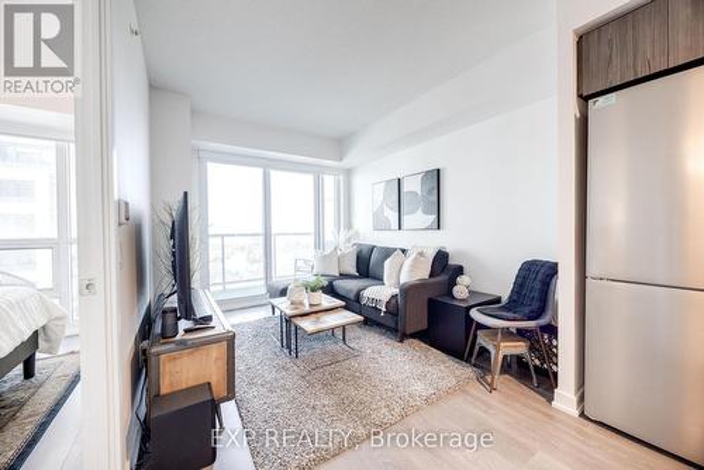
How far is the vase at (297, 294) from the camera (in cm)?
283.8
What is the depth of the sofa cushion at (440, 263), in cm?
325.8
